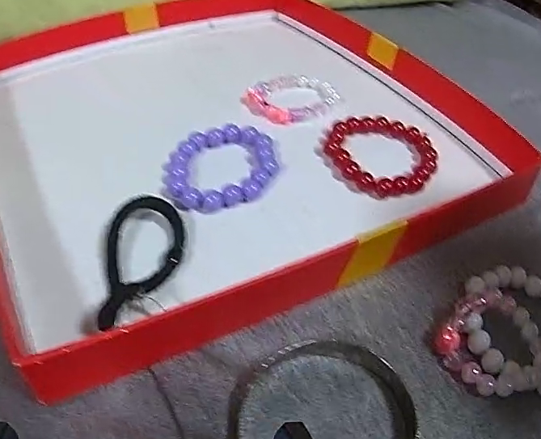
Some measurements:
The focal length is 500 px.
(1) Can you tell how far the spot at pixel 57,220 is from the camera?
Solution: 0.213 meters
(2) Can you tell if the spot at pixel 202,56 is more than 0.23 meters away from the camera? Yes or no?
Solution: yes
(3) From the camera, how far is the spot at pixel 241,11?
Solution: 0.393 meters
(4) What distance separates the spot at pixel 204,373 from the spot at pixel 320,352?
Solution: 0.044 meters
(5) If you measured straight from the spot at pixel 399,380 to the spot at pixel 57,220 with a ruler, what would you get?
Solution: 0.162 meters
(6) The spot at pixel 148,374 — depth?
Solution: 0.164 meters
